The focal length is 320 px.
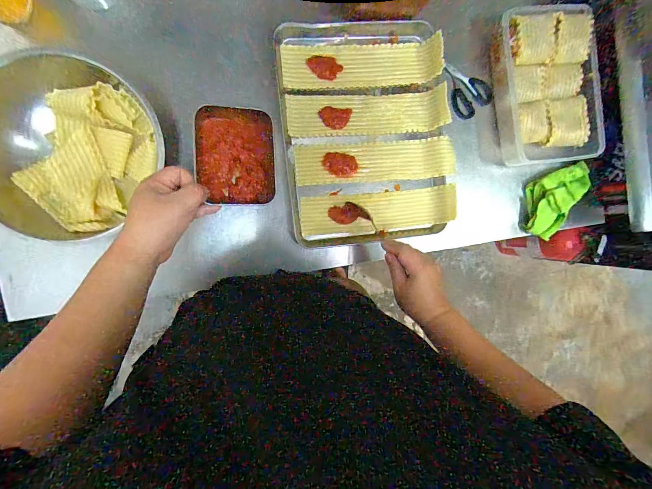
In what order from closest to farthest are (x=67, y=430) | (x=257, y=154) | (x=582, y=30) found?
(x=67, y=430) < (x=257, y=154) < (x=582, y=30)

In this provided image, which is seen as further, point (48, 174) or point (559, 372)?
point (559, 372)

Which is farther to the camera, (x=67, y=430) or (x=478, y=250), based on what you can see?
(x=478, y=250)

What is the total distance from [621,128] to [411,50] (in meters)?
0.403

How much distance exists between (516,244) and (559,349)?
0.465 m

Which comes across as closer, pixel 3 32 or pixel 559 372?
pixel 3 32

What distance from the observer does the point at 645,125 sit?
0.550 m

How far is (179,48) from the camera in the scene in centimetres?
53.8

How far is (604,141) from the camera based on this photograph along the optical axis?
0.583 metres

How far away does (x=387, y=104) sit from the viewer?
599 millimetres

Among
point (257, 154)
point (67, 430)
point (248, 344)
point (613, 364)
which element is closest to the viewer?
point (67, 430)

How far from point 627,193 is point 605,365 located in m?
1.072

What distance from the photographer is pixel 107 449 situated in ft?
0.919

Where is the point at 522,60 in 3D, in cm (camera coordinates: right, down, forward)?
(35.3, -33.1, 57.8)

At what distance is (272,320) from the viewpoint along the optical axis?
42.4 cm

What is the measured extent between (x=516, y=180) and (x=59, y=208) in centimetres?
81.6

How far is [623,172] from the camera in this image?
58.8cm

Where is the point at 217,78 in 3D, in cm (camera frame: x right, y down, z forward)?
(-18.8, -28.8, 55.8)

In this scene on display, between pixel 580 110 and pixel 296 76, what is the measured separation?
1.707ft

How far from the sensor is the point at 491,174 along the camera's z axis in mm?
646

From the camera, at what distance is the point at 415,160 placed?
605 mm

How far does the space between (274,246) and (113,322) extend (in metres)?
0.295

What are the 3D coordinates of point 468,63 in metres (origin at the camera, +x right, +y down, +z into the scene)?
(0.267, -0.340, 0.603)
